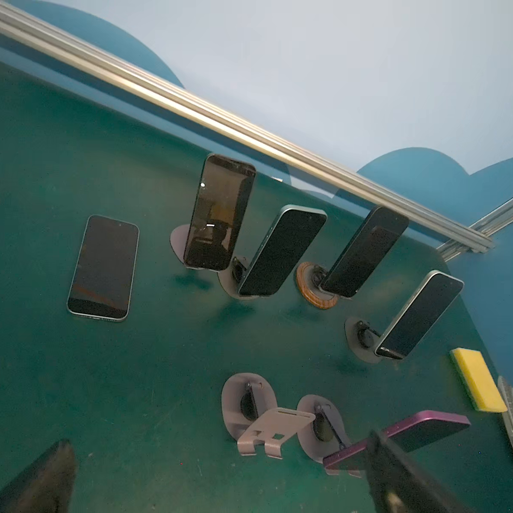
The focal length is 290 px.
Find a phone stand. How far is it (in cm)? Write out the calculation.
Location: (361, 337)
Edge pixels: (345, 322), (381, 359)
Span in pixels = √((381 − 345)² + (359 − 322)²) = 52 px
True span ≈ 8.2 cm
Depth = focal length × true span / span in pixels = 290 × 8.2 / 52 = 45.7 cm
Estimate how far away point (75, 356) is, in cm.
31.7
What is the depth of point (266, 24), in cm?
45.9
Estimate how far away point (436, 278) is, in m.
0.394
